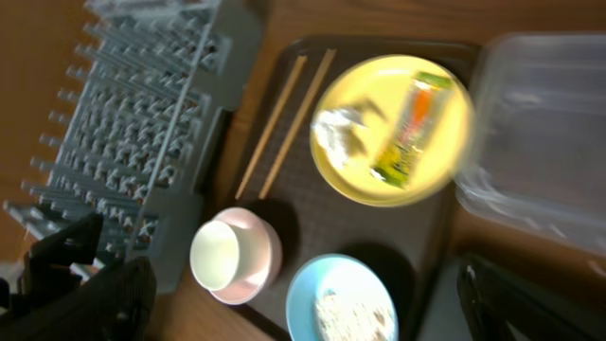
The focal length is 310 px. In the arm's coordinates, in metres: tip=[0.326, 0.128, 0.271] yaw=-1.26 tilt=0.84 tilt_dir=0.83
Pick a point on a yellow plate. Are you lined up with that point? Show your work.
Yellow plate: pixel (375, 80)
Spot straight below the gripper: (426, 264)
Gap right in the picture ≈ -0.039 m
Gap up in the picture ≈ 0.227 m
Picture right, in the arm's axes = (cos(yaw), sin(yaw)) = (cos(-1.26), sin(-1.26)) = (0.306, -0.952)
Picture up, in the arm's axes = (-sin(yaw), cos(yaw)) = (0.952, 0.306)
Move = gap right × picture right + gap up × picture up = -0.039 × (0.306, -0.952) + 0.227 × (0.952, 0.306) = (0.204, 0.107) m
New position = tip + move = (0.326, 0.128) + (0.204, 0.107) = (0.530, 0.235) m
Distance to move = √(0.204² + 0.107²) = 0.230 m
Lined up (within 0.02 m)? 0.230 ≥ 0.02, so no
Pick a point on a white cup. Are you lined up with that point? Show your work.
White cup: pixel (225, 245)
Spot straight below the gripper: (426, 264)
Gap right in the picture ≈ -0.211 m
Gap up in the picture ≈ 0.019 m
Picture right, in the arm's axes = (cos(yaw), sin(yaw)) = (cos(-1.26), sin(-1.26)) = (0.306, -0.952)
Picture up, in the arm's axes = (-sin(yaw), cos(yaw)) = (0.952, 0.306)
Move = gap right × picture right + gap up × picture up = -0.211 × (0.306, -0.952) + 0.019 × (0.952, 0.306) = (-0.046, 0.207) m
New position = tip + move = (0.326, 0.128) + (-0.046, 0.207) = (0.280, 0.335) m
Distance to move = √((-0.046)² + 0.207²) = 0.212 m
Lined up (within 0.02 m)? 0.212 ≥ 0.02, so no
